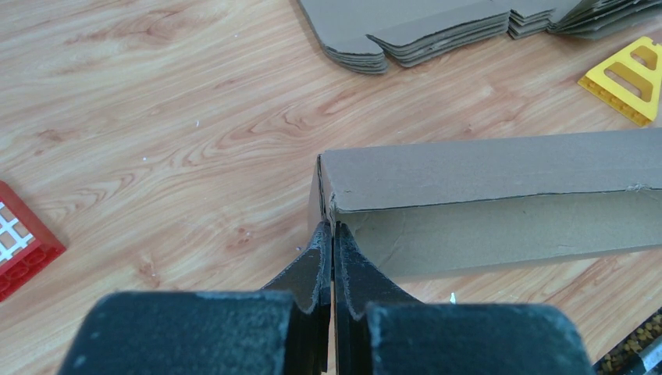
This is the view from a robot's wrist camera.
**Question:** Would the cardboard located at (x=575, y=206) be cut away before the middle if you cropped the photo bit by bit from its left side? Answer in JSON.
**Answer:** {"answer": "no"}

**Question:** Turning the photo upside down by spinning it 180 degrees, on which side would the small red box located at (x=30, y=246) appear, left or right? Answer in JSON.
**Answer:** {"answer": "right"}

